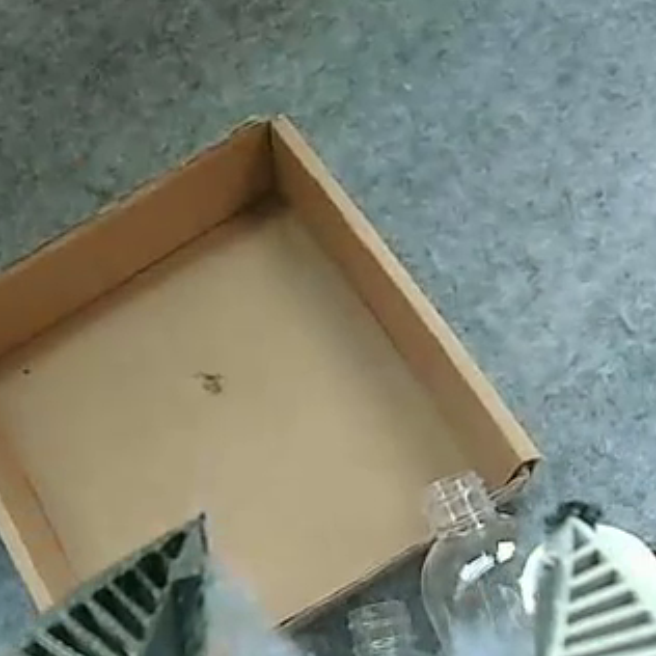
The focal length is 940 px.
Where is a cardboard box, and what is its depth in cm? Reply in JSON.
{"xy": [256, 432], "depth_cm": 33.5}
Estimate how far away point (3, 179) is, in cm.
39.2
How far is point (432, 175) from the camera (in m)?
0.356
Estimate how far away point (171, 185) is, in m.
0.332
